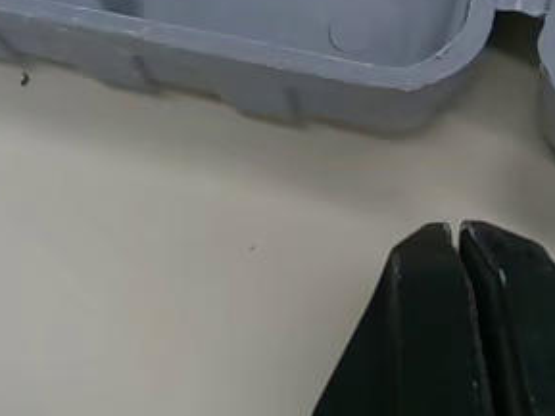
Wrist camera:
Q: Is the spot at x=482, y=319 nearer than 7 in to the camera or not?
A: yes
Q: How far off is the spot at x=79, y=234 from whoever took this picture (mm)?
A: The camera is 133 mm from the spot at x=79, y=234.
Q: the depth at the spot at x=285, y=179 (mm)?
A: 129 mm from the camera.
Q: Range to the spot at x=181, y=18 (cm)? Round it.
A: Depth: 14 cm.
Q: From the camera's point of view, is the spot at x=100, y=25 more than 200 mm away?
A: no
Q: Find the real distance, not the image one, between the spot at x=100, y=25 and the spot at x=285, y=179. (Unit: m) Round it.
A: 0.04 m
